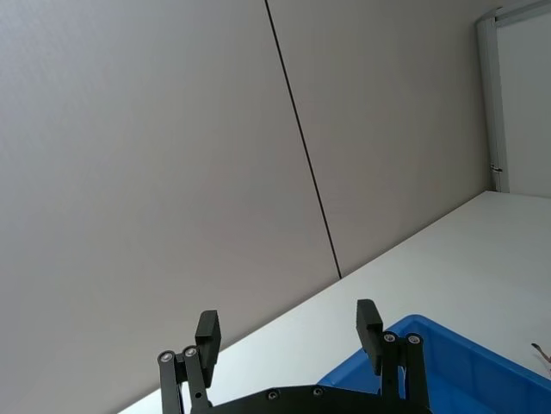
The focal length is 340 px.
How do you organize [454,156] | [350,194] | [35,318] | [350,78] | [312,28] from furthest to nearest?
[454,156], [350,194], [350,78], [312,28], [35,318]

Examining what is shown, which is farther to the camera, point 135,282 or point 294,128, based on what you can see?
point 294,128

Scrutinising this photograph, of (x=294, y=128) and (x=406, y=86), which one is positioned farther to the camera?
(x=406, y=86)

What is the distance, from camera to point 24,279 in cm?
40.1

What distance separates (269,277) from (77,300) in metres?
0.269

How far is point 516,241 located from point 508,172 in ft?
0.700

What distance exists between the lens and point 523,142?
0.659 meters

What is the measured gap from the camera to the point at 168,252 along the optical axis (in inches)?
18.56

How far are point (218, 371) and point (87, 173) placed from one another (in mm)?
317

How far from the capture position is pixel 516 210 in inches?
25.53

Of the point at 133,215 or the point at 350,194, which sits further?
the point at 350,194

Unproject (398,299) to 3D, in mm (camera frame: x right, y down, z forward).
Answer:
(182, 147, 509)

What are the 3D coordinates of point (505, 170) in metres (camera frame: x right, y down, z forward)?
(0.481, -0.066, 0.707)

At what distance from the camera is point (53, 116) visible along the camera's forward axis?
1.276ft

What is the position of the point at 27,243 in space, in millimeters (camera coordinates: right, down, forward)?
(-295, 49, 396)

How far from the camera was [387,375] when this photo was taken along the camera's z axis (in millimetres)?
142

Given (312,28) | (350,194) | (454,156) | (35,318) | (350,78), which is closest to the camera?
(35,318)

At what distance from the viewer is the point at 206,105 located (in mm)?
464

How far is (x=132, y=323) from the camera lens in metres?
0.464

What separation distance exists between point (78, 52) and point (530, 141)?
2.512ft

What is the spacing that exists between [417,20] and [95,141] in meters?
0.570

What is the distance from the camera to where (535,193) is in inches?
26.59

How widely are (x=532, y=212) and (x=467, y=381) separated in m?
0.444
